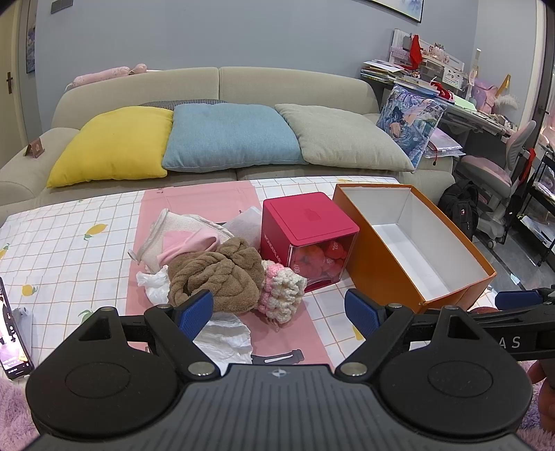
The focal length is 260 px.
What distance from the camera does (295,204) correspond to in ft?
1.341

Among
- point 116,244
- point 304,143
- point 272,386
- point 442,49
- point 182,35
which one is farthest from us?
point 442,49

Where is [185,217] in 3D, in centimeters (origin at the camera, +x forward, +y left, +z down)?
(38.8, 14.9, -2.3)

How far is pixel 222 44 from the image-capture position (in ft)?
3.747

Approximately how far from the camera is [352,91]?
1.340 metres

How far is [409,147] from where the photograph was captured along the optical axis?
0.925 meters

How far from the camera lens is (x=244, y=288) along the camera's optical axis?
29.5 centimetres

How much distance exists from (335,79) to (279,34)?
17.00 inches

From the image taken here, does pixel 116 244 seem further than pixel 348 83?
No

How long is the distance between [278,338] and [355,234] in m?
0.195

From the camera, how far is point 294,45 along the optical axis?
1241 millimetres

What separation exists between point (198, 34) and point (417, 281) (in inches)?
59.77

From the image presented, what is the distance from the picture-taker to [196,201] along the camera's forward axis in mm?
592

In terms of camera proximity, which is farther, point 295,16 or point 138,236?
point 295,16

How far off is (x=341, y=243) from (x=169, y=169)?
51.6 centimetres

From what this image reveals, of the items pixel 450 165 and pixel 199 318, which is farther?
pixel 450 165

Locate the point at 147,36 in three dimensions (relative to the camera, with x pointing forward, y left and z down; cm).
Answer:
(98.0, 73.0, -108.0)

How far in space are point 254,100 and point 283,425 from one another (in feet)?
4.553

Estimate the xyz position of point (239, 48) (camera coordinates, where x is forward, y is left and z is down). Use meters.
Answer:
(1.177, 0.231, -1.040)

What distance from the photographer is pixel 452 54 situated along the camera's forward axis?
138.9 centimetres

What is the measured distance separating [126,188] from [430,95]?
1396 mm

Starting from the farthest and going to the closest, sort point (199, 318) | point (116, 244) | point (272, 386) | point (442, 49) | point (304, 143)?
point (442, 49)
point (304, 143)
point (116, 244)
point (199, 318)
point (272, 386)

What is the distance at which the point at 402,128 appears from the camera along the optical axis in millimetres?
935
